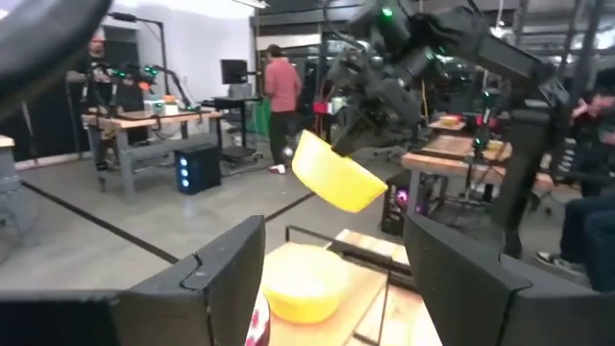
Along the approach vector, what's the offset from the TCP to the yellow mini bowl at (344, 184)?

~230 mm

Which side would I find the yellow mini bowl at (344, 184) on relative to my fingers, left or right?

right

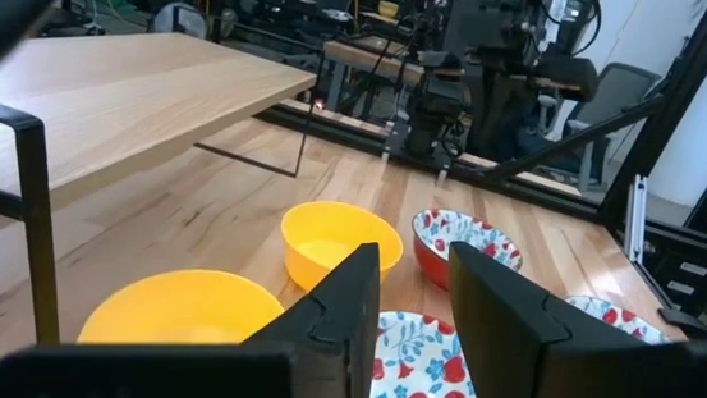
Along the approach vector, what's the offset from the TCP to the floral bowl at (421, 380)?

~138 mm

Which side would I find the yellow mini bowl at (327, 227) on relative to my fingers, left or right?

left

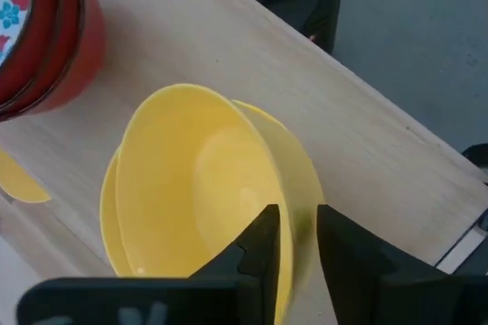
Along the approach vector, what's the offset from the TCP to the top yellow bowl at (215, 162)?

~54 mm

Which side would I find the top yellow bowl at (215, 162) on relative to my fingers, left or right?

left

